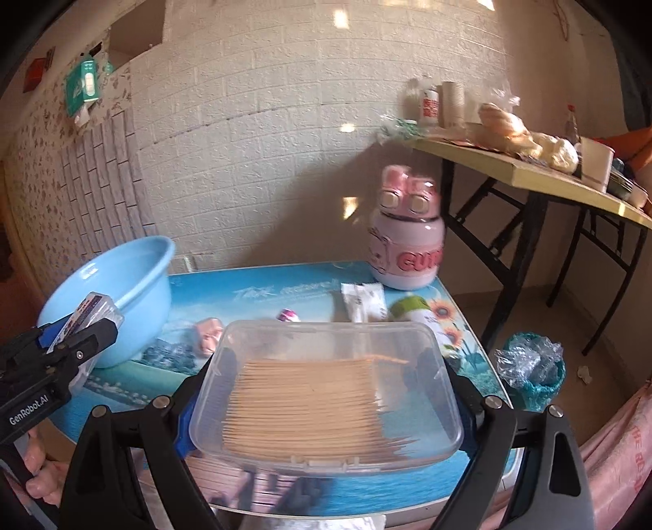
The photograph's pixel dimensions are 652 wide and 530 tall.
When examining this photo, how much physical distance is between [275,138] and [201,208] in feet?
1.23

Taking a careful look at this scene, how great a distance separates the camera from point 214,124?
0.63m

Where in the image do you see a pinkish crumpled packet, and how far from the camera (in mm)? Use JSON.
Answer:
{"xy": [205, 336], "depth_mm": 239}

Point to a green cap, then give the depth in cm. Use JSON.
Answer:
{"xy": [408, 304], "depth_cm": 23.5}

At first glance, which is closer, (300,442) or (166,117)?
(300,442)

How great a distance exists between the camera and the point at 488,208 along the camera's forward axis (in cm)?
75.3

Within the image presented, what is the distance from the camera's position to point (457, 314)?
0.870 feet

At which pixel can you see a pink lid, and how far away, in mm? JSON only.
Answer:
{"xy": [409, 200], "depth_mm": 266}

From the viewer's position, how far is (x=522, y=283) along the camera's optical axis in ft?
1.26

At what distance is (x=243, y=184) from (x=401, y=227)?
0.66 m

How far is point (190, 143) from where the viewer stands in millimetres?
655

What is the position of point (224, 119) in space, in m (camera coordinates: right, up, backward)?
(-0.324, 0.507, -0.620)

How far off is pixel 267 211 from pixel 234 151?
24.3 cm

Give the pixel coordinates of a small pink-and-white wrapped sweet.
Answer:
(287, 315)

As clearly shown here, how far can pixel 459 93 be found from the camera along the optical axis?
47.2cm

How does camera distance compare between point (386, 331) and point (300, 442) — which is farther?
point (386, 331)

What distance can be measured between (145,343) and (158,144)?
781mm

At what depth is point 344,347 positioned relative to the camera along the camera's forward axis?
0.347 ft

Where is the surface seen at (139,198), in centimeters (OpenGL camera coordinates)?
(-75.2, 32.6, -75.4)

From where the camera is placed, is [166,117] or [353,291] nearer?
[353,291]

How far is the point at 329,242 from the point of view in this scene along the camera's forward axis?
898mm

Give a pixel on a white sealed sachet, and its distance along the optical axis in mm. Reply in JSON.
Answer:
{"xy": [362, 304], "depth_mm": 272}
